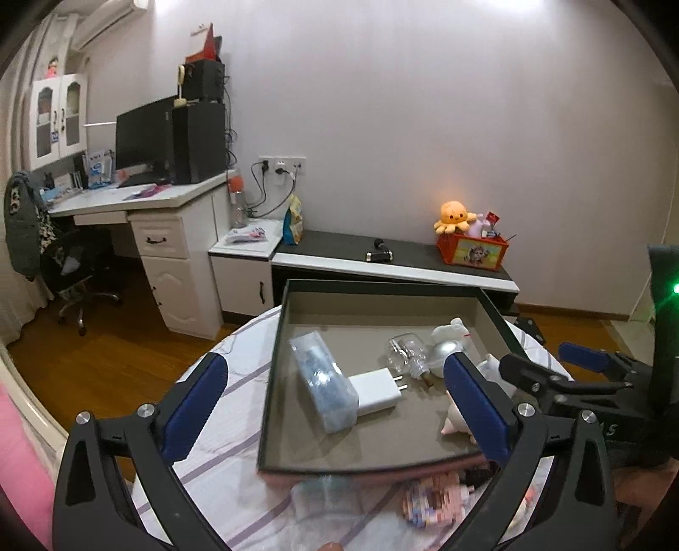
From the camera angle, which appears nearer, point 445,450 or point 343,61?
point 445,450

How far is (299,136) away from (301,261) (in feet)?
2.037

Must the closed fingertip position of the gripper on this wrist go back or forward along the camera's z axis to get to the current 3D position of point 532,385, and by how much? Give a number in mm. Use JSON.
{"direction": "back", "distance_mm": 25}

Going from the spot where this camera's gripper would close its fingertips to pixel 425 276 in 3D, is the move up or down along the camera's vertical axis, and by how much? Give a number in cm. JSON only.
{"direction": "up", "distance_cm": 4.5}

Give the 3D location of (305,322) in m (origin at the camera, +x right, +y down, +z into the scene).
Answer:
(-0.036, 0.057, 0.341)

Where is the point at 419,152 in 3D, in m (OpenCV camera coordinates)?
(0.419, -0.611, 1.112)

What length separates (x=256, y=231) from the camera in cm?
119.0

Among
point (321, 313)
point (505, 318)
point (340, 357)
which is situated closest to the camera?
point (340, 357)

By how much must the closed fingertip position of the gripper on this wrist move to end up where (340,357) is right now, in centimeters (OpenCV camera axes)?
(0.9, 5.7, 16.5)

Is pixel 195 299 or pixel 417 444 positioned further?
pixel 195 299

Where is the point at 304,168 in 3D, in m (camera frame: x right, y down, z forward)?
(-0.140, -0.551, 1.214)

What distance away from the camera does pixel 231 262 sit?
1.089 m

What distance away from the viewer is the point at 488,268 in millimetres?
1155

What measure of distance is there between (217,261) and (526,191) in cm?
165.8

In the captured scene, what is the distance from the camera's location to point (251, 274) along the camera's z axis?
3.659ft

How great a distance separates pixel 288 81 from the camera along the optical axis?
97.4 cm

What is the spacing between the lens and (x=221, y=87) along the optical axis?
90.7cm

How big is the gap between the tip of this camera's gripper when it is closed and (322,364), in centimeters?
9.2

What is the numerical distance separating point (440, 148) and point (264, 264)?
0.997 meters

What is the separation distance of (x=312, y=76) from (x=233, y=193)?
0.692 metres

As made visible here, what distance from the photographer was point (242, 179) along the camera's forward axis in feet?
3.852

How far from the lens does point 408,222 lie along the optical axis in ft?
4.291

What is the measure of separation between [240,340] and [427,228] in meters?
1.228

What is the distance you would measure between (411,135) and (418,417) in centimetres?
121.3

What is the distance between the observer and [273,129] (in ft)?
3.665

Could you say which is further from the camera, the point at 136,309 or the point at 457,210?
the point at 136,309

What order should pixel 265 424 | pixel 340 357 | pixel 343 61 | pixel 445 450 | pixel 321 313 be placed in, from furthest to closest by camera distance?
pixel 343 61 → pixel 321 313 → pixel 340 357 → pixel 445 450 → pixel 265 424
